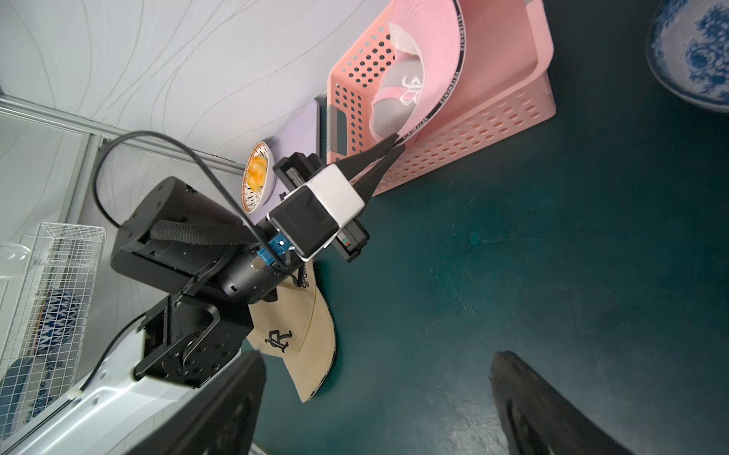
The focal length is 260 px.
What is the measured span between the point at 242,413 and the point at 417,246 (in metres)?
0.292

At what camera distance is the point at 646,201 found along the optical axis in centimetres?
20.6

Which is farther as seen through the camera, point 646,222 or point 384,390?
point 384,390

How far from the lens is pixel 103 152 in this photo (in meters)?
0.628

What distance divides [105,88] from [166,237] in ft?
2.076

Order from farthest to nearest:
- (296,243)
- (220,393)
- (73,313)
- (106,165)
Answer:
(106,165)
(73,313)
(296,243)
(220,393)

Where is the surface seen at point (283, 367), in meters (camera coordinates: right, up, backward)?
(-0.190, -0.291, -0.547)

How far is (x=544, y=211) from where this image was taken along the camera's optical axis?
25.5 centimetres

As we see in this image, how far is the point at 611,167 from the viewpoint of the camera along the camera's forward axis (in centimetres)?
22.5

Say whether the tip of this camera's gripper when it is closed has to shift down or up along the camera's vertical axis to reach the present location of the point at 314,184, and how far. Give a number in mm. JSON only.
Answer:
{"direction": "up", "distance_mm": 78}

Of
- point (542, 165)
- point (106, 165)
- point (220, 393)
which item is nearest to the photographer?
point (220, 393)

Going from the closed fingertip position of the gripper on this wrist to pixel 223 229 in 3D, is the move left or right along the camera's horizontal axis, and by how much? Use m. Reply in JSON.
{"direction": "left", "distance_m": 0.124}

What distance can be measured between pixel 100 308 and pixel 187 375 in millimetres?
601

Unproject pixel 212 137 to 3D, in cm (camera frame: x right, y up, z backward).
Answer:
(-45.4, 22.5, -72.7)

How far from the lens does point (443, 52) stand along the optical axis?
244 mm

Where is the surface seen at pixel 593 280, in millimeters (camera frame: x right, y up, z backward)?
(191, -47, -220)

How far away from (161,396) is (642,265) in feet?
1.338

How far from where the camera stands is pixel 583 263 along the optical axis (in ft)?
0.745

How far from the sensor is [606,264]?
8.50 inches

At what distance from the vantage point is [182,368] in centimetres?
21.6

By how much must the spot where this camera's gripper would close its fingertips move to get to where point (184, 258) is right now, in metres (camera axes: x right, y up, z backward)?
(-0.154, 0.023, -0.113)

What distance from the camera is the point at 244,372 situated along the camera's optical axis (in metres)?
0.083

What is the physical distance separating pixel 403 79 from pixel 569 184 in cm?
21.6

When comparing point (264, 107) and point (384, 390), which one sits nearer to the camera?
point (384, 390)

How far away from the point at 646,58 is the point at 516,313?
23.8 cm

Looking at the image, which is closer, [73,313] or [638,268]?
[638,268]

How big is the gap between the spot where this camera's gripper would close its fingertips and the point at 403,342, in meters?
0.270
